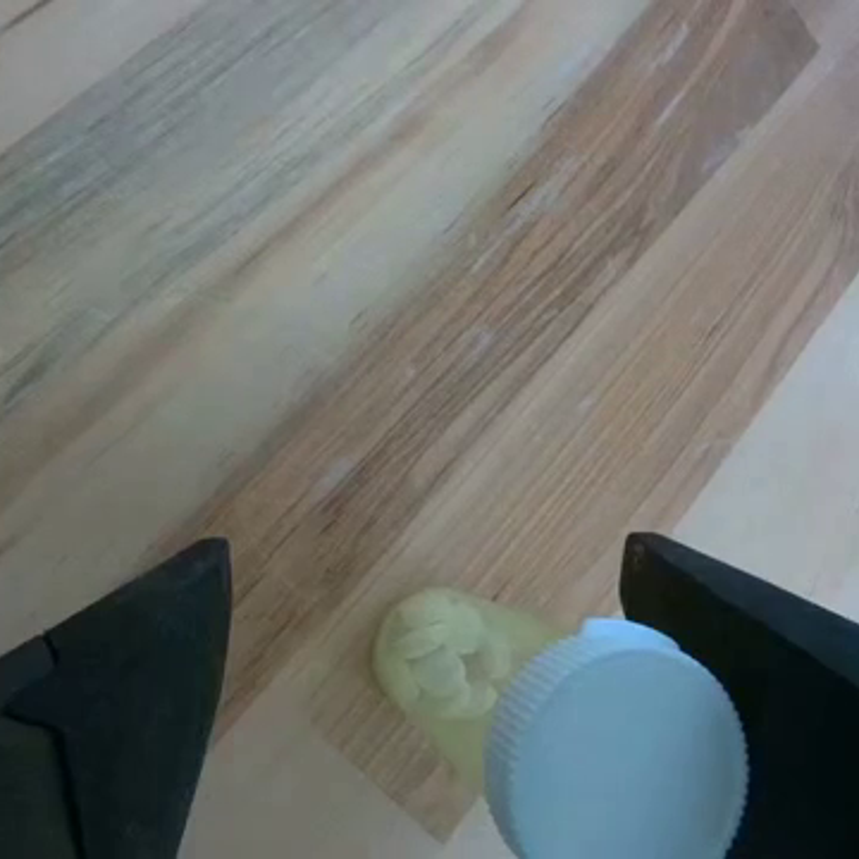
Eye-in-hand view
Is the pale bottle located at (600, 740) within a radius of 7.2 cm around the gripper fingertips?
Yes.
